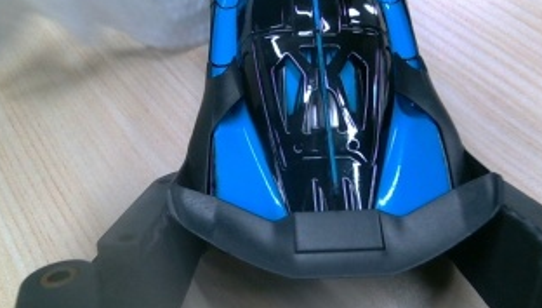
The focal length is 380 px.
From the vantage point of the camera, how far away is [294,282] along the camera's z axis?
0.324ft

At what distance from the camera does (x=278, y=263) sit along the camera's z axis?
6.4 centimetres

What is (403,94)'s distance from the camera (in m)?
0.092

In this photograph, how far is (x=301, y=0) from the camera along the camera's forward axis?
0.106 m

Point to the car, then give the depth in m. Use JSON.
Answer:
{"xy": [317, 94], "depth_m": 0.092}

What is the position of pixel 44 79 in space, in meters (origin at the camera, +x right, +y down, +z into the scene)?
(-0.084, -0.028, 0.145)

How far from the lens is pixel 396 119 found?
0.296ft

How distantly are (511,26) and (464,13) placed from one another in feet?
0.062

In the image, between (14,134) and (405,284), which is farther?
(14,134)

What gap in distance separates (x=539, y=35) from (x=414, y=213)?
12.7 cm

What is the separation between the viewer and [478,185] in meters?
0.066

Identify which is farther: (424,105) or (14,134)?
(14,134)

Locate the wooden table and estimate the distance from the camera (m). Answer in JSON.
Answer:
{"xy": [528, 60], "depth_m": 0.138}

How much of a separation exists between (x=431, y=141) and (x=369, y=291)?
1.74 inches

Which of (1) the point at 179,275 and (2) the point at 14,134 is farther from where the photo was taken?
(2) the point at 14,134

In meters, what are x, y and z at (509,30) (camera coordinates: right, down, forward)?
(0.095, -0.049, 0.147)

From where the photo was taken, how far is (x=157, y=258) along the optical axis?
0.221ft

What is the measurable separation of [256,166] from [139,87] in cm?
7.5

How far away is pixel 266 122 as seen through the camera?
0.298 ft
